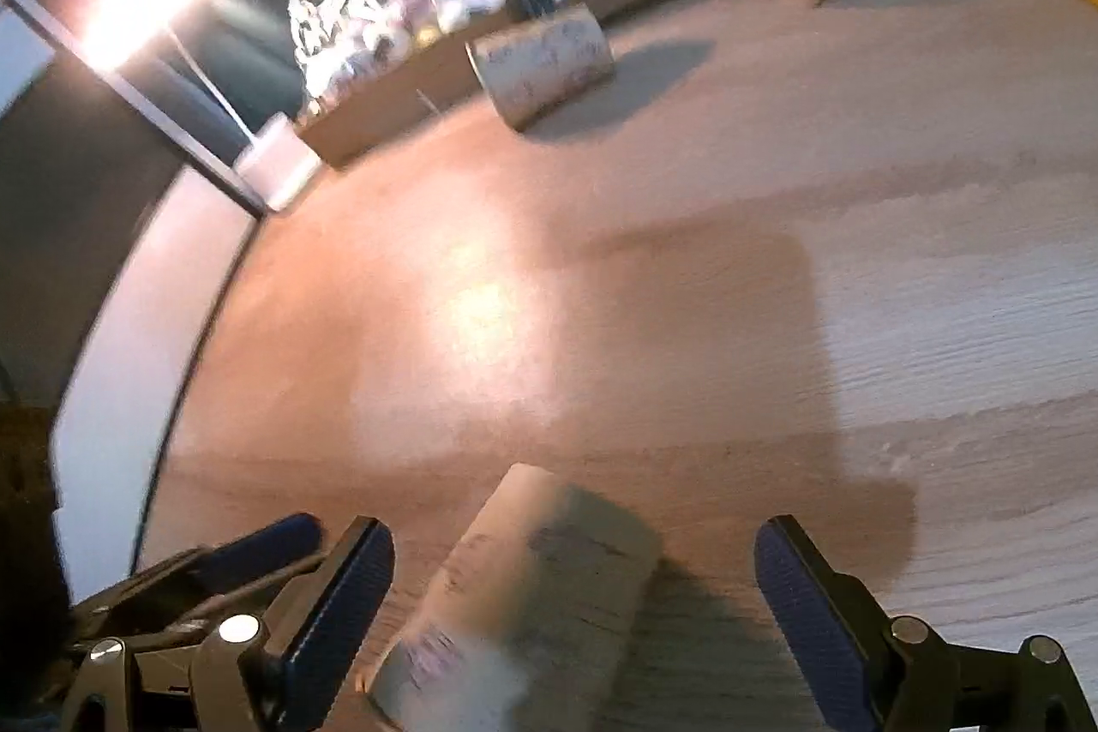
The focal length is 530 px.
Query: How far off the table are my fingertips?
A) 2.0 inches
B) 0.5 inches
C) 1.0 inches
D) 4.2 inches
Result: A
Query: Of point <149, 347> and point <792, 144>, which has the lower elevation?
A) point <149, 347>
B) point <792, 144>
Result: B
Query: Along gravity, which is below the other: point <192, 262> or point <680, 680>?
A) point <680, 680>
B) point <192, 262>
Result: A
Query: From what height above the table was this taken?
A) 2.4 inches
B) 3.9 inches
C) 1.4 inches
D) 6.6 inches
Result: D
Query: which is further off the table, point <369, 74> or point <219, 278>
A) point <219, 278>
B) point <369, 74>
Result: B
